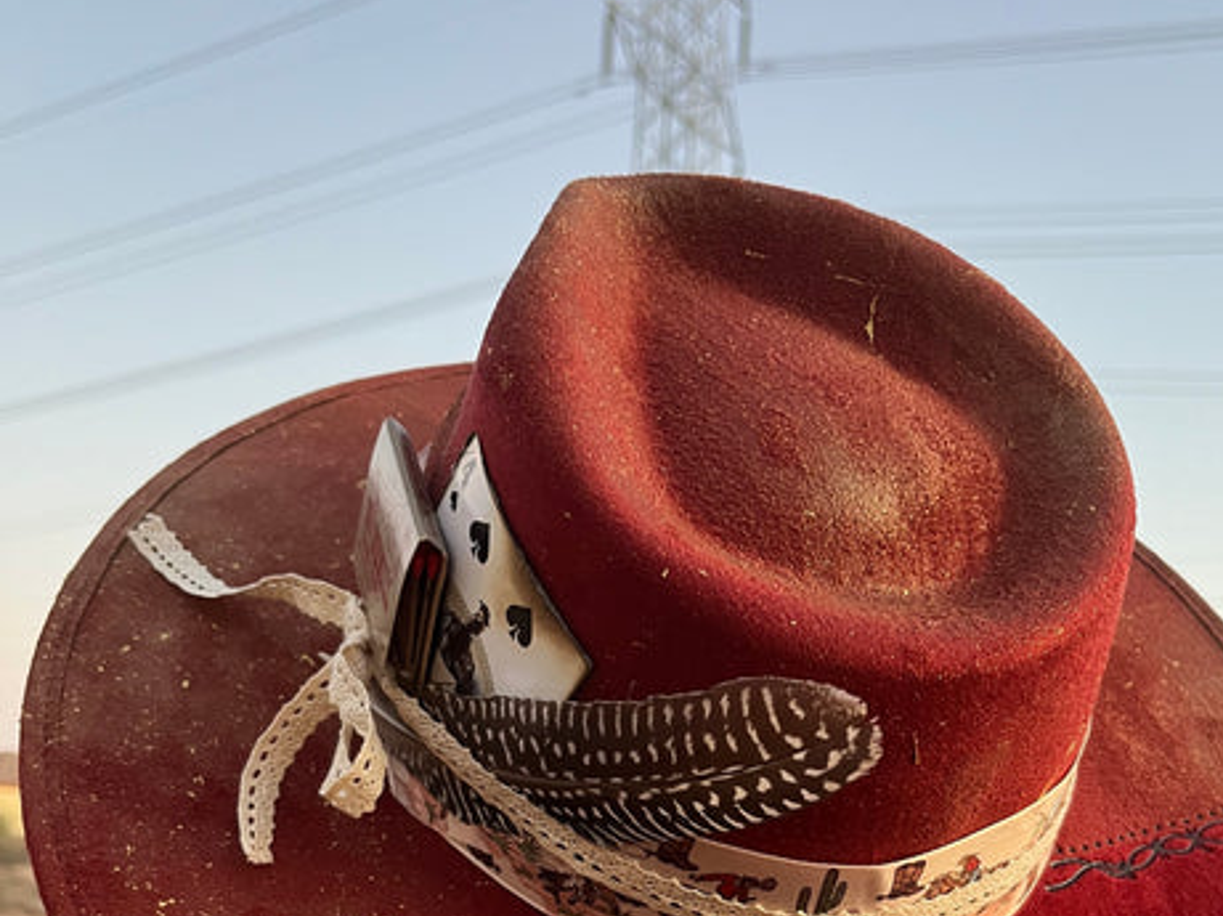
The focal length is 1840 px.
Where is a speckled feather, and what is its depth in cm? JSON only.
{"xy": [672, 755], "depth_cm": 46.0}
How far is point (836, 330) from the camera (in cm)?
54.3
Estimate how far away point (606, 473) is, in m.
0.464
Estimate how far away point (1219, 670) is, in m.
0.709
